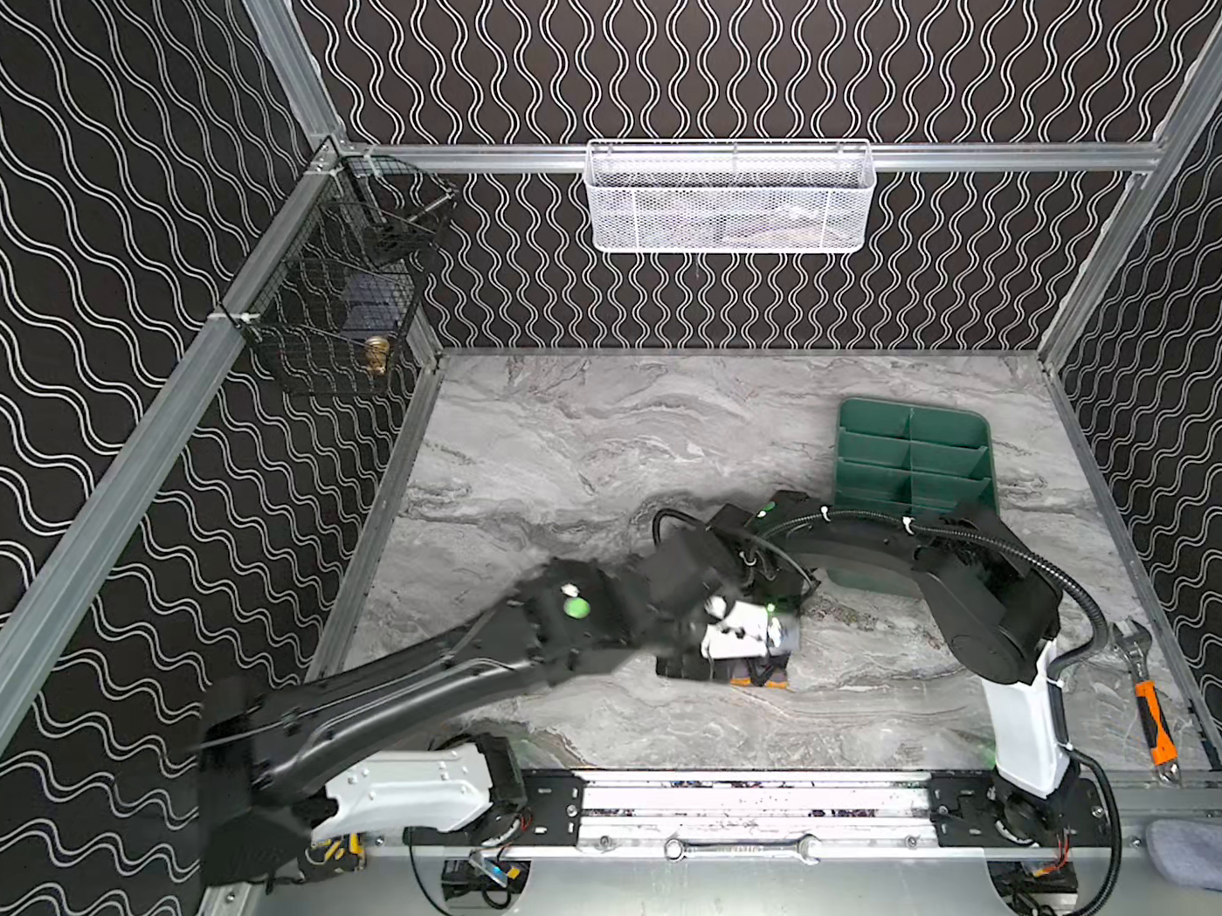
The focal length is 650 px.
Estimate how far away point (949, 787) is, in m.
0.77
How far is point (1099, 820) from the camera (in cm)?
74.9
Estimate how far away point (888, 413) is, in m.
1.04
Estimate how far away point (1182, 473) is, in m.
0.91
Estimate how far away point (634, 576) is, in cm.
53.6
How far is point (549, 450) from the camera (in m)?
1.09
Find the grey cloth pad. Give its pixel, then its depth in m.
(1214, 857), 0.705 m
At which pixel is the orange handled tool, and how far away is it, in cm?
(1150, 708), 82.2 cm
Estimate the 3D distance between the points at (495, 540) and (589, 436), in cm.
23.5
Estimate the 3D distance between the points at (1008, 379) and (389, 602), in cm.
109.4
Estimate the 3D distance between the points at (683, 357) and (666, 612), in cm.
76.5
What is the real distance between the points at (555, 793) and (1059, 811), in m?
0.54
